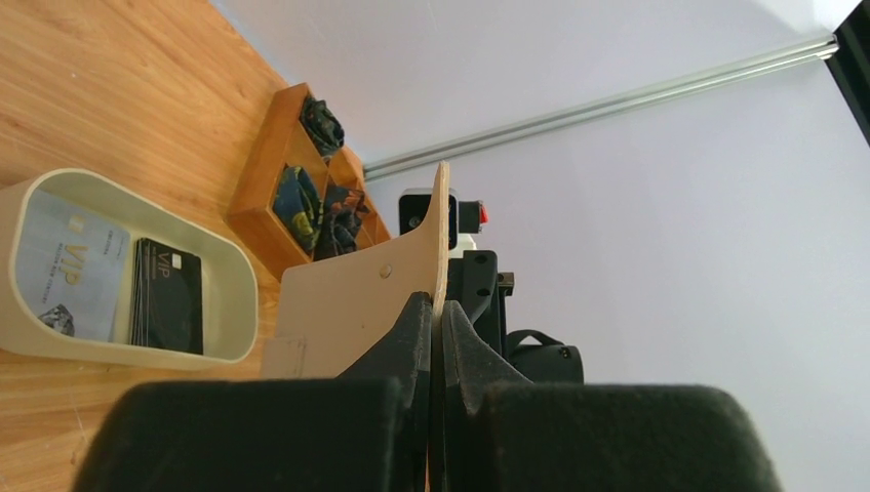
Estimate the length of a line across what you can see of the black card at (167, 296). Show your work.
True size ≈ 5.5 cm
Edges: (133, 294), (202, 298)
Apparent size = sqrt((202 - 133)^2 + (298 - 294)^2) = 69 px
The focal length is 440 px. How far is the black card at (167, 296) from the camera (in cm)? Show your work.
Depth = focal length * true size / apparent size = 440 * 5.5 / 69 = 35.1 cm
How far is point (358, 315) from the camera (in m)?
0.186
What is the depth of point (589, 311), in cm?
84.7
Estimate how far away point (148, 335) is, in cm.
30.8
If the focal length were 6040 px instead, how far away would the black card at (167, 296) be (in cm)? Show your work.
Depth = focal length * true size / apparent size = 6040 * 5.5 / 69 = 481.4 cm
